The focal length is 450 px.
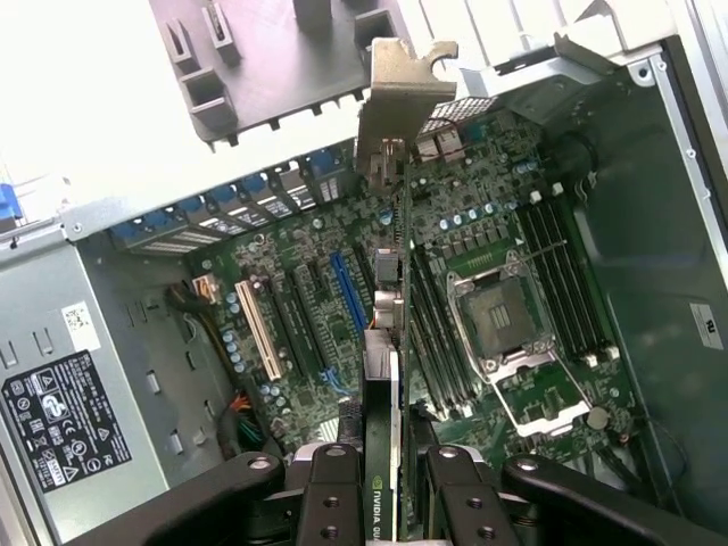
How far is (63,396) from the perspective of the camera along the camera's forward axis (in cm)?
23.5

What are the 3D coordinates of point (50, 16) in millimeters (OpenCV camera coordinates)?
(-276, -231, 392)

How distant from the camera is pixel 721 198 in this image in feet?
0.79

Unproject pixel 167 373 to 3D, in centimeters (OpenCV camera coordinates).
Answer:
(-12.5, 6.1, 28.4)

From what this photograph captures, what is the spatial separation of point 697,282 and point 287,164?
0.863 feet

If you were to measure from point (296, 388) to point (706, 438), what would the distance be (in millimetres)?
313

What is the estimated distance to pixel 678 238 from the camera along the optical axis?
27.3 cm

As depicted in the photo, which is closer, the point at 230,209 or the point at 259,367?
the point at 230,209

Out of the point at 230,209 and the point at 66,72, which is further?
the point at 66,72

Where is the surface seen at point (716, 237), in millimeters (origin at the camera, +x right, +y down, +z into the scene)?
(193, -22, 242)

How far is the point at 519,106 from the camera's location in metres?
0.32

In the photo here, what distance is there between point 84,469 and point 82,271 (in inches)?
4.16

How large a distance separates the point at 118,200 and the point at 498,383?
1.047 ft

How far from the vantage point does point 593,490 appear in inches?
3.57

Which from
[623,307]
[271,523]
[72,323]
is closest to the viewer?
[271,523]

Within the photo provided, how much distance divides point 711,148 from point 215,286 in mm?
342

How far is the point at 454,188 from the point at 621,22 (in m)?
0.17

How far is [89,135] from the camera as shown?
39.3 cm

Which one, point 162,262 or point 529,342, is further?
point 529,342

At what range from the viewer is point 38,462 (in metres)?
0.24

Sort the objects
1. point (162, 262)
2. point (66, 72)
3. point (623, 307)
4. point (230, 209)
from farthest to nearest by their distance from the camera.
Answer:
1. point (66, 72)
2. point (623, 307)
3. point (162, 262)
4. point (230, 209)

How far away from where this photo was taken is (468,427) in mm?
389

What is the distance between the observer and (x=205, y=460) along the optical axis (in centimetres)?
29.1
